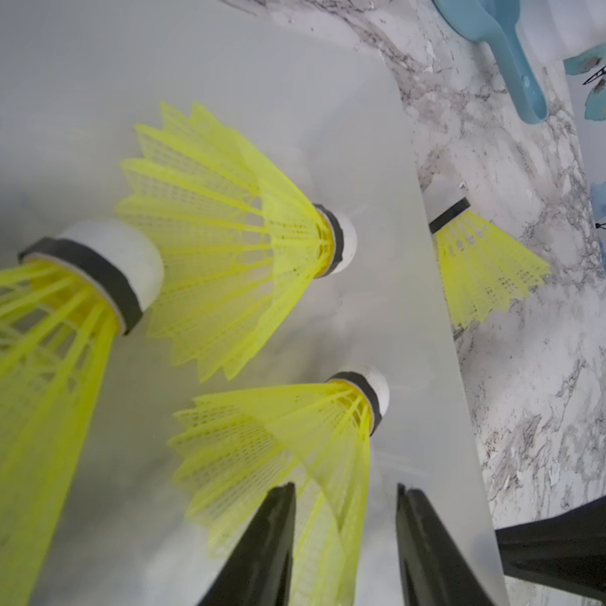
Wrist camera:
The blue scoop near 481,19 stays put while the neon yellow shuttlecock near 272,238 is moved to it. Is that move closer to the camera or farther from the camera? farther
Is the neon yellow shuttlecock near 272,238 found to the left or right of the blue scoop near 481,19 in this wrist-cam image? left
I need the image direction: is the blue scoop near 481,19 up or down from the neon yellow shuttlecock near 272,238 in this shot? up
